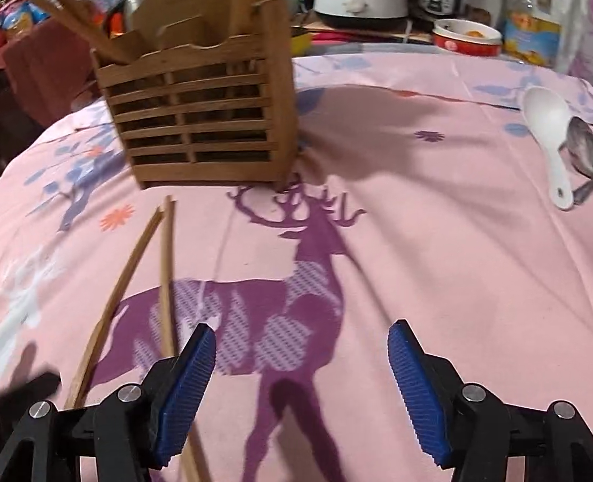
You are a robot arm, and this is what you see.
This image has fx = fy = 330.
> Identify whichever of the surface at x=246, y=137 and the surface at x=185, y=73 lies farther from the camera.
the surface at x=246, y=137
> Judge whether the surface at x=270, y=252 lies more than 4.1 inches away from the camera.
yes
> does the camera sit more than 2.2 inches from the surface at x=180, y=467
yes
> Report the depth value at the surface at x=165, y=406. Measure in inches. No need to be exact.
~3 inches
